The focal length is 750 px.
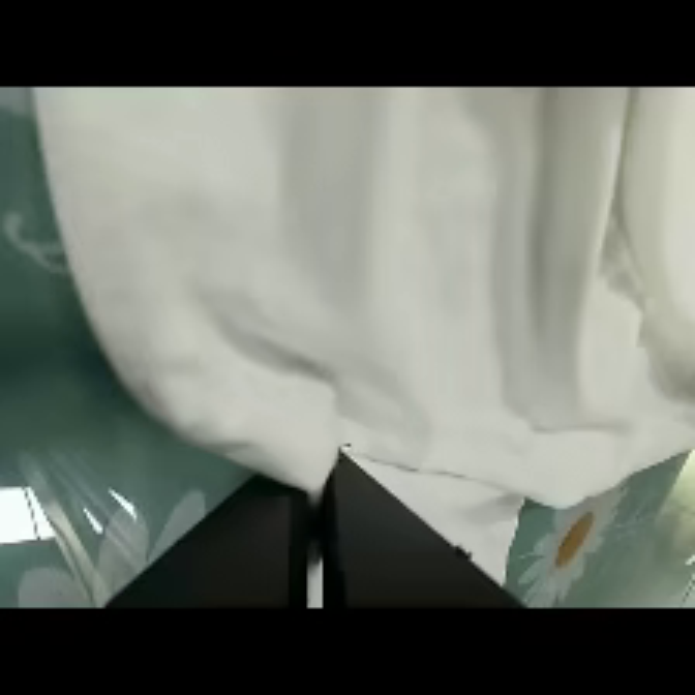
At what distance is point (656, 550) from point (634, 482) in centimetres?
18.2

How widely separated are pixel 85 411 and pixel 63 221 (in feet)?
0.135

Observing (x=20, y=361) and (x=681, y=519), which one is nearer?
(x=20, y=361)

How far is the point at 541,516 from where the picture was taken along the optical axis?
38.7 cm

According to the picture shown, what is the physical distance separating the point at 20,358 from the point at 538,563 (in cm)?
34.9

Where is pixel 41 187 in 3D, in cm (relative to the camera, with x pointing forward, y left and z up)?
(12.8, 4.8, 3.0)

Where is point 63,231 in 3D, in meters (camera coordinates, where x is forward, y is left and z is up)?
(0.134, 0.047, 0.023)

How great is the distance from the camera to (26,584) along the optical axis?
0.163 m

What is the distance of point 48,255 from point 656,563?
25.32 inches

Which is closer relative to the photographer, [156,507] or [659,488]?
[156,507]

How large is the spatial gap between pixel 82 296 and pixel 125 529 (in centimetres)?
6.3

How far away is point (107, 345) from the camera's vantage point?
5.89 inches

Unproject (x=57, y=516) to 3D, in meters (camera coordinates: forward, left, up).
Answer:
(0.161, 0.057, -0.034)

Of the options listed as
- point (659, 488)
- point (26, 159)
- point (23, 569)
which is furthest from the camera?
point (659, 488)

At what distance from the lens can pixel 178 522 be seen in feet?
0.615

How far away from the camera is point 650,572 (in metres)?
0.642

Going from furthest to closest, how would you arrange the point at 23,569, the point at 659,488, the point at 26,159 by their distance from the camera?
the point at 659,488 > the point at 23,569 > the point at 26,159

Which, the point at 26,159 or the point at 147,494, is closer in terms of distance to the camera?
the point at 26,159

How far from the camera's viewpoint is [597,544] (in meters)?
0.486

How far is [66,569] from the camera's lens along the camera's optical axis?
169 mm

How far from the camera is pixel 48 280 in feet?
0.445

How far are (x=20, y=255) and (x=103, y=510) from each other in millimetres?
65

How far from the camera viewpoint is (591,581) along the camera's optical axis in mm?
517
